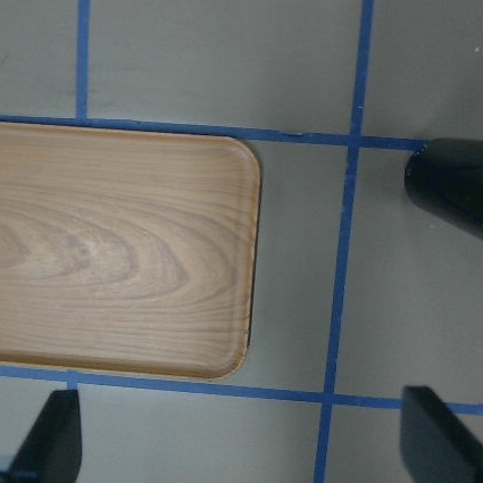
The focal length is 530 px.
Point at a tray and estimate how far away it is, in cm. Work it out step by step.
Pixel: (85, 249)
Endpoints: (74, 368), (90, 128)
Apparent span = sqrt((90 - 74)^2 + (368 - 128)^2) = 241 px
True span ≈ 22.5 cm
Depth = focal length * true span / apparent span = 530 * 22.5 / 241 = 49.5 cm
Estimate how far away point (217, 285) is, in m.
0.481
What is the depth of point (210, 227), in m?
0.475
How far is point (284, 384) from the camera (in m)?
0.494
